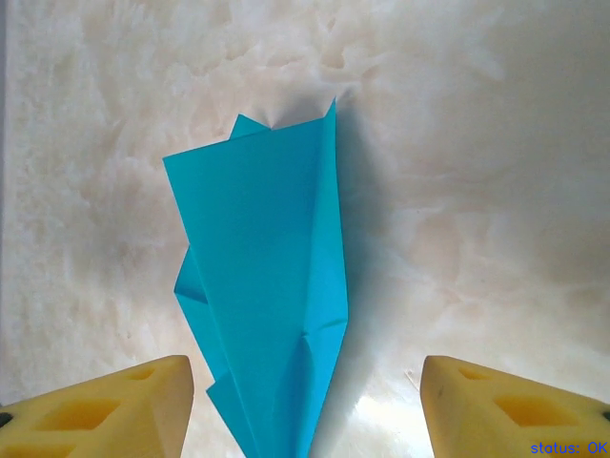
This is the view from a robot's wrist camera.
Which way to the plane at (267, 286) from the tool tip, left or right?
left
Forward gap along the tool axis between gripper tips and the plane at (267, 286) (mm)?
70
